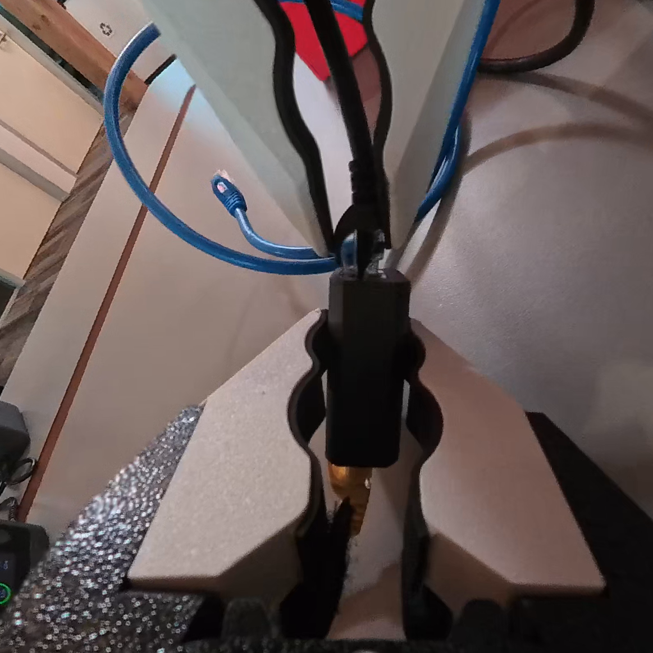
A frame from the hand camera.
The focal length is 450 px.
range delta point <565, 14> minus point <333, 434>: 10.1 cm
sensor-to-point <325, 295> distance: 23.2 cm
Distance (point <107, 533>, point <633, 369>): 13.6 cm
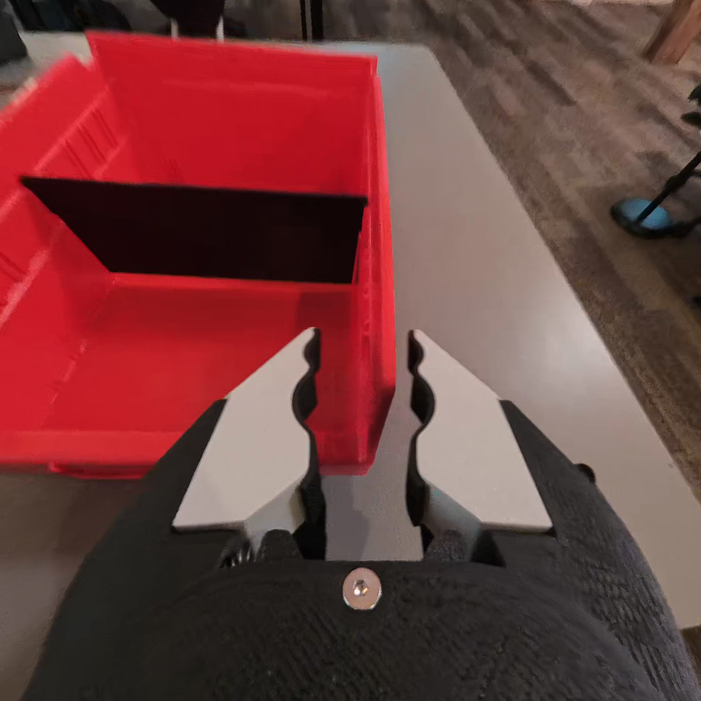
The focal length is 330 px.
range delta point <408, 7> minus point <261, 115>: 244.1 cm
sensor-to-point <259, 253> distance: 23.6 cm
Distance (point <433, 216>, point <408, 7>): 357.2 cm
